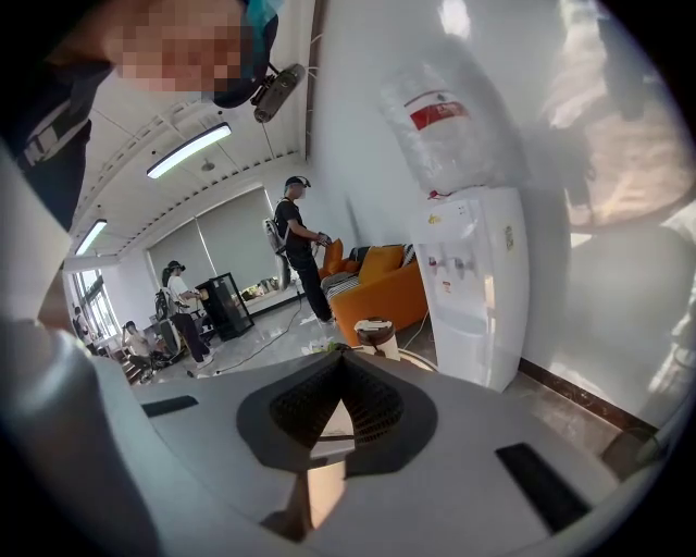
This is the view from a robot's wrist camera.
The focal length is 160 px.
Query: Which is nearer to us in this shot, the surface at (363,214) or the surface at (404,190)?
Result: surface at (404,190)
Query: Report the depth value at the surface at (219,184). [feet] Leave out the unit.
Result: 8.7
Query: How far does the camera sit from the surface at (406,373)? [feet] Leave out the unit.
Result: 0.2
